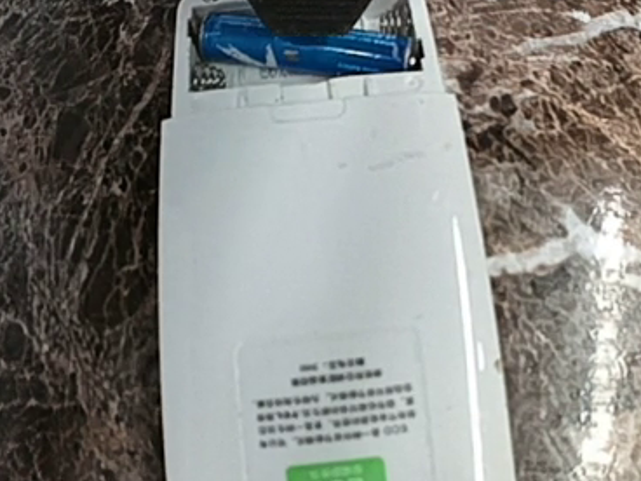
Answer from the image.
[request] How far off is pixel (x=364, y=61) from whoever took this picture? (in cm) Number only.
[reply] 10.8
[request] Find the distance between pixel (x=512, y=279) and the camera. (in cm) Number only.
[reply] 11.1
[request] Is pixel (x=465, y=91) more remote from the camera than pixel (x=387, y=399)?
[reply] yes
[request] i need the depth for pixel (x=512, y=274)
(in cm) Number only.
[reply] 11.1
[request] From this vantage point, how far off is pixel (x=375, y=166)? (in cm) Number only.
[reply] 10.0
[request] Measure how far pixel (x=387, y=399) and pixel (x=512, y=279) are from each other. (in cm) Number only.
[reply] 3.9
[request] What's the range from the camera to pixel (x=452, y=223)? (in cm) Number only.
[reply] 9.6
